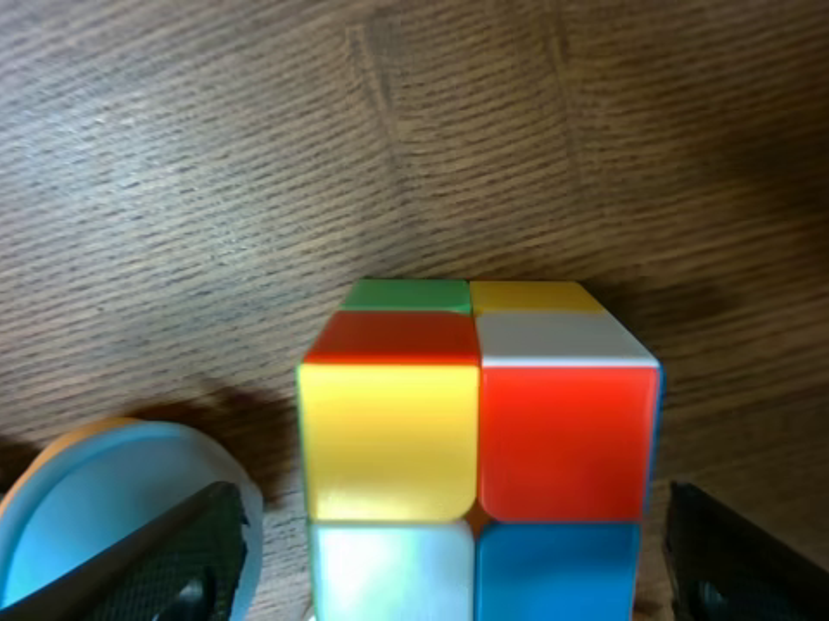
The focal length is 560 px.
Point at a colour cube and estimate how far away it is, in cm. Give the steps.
Position in the image: (480, 385)
Opposite edges: (304, 450), (653, 450)
Size in pixels = 653 - 304 = 349 px
Actual size ~ 5.0 cm
Distance = focal length * actual size / size in pixels = 560 * 5.0 / 349 = 8.0 cm
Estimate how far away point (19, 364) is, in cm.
13.1
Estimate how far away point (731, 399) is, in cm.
13.2
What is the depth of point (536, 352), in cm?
7.9
